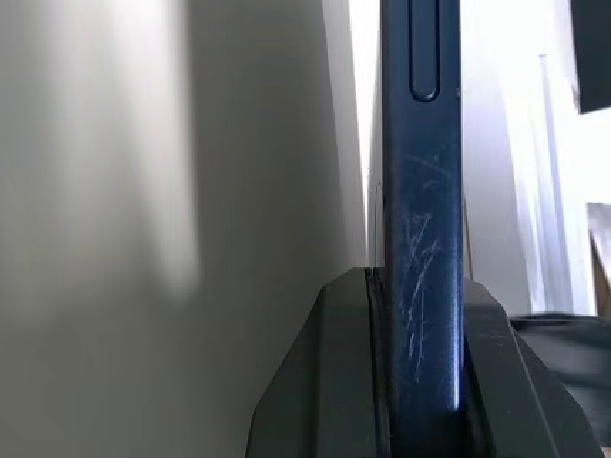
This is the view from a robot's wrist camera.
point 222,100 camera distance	9.3 cm.
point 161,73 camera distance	8.3 cm.
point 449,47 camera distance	6.5 cm.
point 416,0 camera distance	6.5 cm.
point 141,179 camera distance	7.8 cm.
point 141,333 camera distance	7.5 cm.
